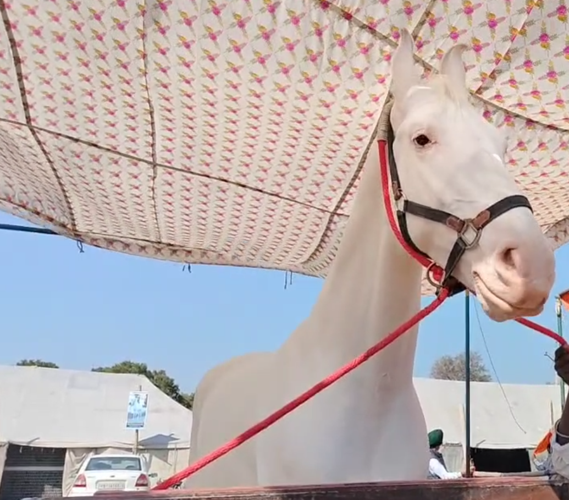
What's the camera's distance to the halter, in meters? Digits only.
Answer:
2.21
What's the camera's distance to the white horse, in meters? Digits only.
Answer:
2.46
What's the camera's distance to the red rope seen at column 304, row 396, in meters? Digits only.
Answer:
2.14
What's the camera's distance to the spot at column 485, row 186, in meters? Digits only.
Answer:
2.11
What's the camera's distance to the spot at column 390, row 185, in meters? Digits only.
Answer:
2.42
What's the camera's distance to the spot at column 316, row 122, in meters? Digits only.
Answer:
3.22
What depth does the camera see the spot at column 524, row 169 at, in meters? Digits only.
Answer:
3.55
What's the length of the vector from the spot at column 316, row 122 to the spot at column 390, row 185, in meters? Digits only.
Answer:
0.87
